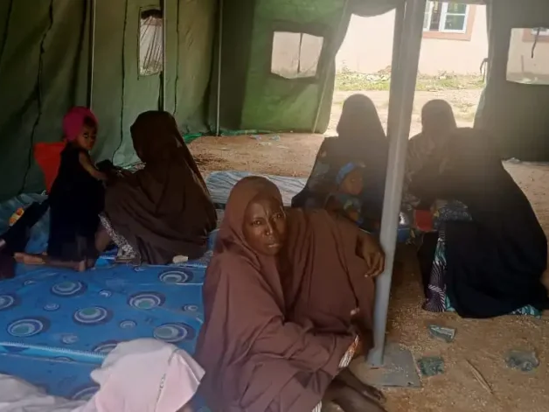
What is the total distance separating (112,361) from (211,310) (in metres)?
0.59

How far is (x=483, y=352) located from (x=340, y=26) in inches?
238

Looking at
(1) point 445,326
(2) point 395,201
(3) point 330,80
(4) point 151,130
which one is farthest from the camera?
(3) point 330,80

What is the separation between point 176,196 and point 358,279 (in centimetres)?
162

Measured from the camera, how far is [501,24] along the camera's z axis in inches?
278

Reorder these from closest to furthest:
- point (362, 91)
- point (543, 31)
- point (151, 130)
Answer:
point (151, 130) → point (543, 31) → point (362, 91)

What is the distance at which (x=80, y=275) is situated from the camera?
354 cm

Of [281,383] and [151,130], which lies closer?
[281,383]

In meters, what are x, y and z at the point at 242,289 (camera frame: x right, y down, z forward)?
(-0.11, 0.29, 2.23)

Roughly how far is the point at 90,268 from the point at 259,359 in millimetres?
1756

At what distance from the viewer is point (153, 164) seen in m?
3.93

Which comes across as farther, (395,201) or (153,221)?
(153,221)

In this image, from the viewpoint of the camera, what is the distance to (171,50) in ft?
23.5

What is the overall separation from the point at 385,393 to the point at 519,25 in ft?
18.6

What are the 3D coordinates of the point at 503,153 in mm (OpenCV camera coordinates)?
(2733, -625, 7535)

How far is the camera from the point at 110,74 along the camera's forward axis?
18.8ft

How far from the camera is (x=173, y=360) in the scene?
1727mm

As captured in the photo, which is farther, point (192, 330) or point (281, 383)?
point (192, 330)

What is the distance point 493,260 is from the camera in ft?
11.4

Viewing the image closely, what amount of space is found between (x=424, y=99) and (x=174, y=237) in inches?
371

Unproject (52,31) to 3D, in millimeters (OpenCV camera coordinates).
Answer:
(-1649, -1296, 4650)

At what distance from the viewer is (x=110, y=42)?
5.66m

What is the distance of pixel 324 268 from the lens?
2.55m
